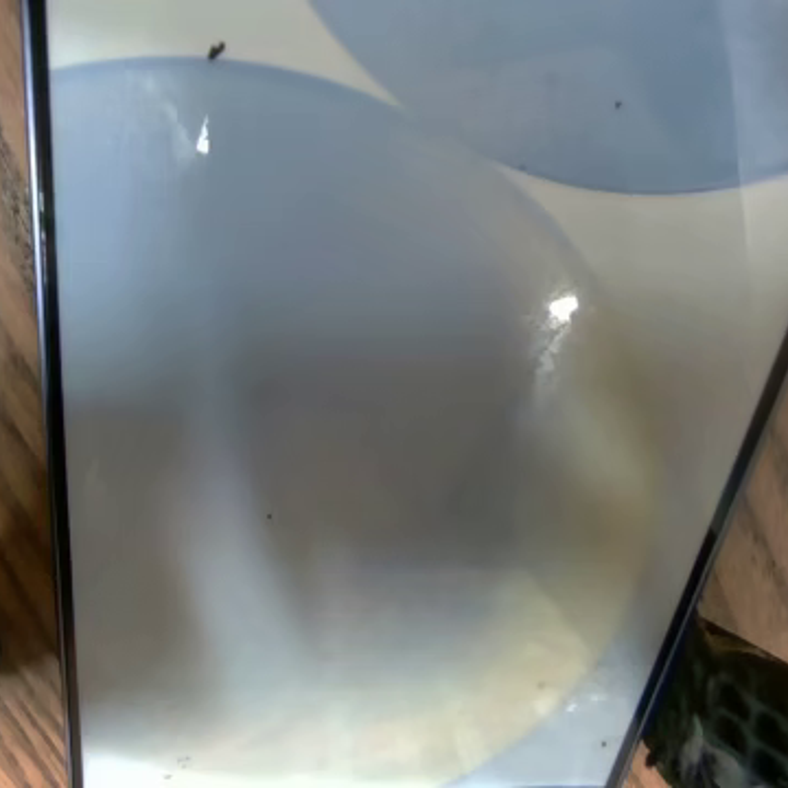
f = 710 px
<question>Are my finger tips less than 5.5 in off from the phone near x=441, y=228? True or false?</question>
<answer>true</answer>
